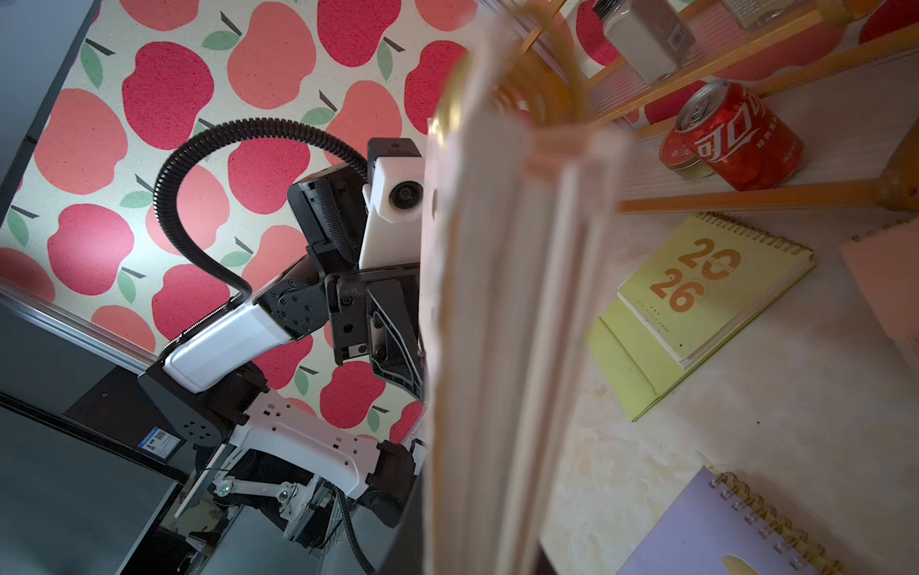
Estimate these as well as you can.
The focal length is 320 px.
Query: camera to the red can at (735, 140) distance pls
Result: 31.6 cm.
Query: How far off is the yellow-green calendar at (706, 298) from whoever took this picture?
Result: 33.1 cm.
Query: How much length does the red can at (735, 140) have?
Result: 12.4 cm.
